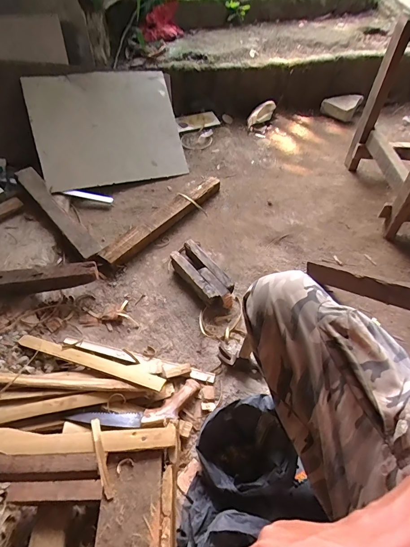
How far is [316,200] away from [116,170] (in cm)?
76.4

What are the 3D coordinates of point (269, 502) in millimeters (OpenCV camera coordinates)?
(119, 421, 615)

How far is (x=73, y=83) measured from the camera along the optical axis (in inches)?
49.05

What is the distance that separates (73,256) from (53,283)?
121 millimetres

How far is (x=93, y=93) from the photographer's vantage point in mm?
1261

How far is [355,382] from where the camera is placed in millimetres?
404

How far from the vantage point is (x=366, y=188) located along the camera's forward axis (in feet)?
4.322

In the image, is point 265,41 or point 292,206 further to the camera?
point 265,41

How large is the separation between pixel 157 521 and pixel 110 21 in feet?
6.081

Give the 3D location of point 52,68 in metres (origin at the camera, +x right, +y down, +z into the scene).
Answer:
(-0.553, -0.741, 1.207)

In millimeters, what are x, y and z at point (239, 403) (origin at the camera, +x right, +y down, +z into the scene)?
(66, 246, 632)

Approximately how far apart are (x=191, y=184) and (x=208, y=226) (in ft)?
0.797

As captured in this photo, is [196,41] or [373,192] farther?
[196,41]

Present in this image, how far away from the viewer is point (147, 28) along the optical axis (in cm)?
159.9

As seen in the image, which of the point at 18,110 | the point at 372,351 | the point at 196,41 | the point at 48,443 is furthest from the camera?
the point at 196,41

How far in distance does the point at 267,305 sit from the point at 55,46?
1426 mm

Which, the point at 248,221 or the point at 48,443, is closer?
the point at 48,443

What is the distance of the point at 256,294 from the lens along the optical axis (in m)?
0.465

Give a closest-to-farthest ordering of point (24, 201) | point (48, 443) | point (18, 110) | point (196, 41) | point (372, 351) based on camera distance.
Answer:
1. point (48, 443)
2. point (372, 351)
3. point (24, 201)
4. point (18, 110)
5. point (196, 41)

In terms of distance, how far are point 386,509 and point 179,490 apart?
1.669 ft

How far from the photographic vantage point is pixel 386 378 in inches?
16.11

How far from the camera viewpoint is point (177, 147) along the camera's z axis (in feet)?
4.374

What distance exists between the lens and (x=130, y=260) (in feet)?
3.373
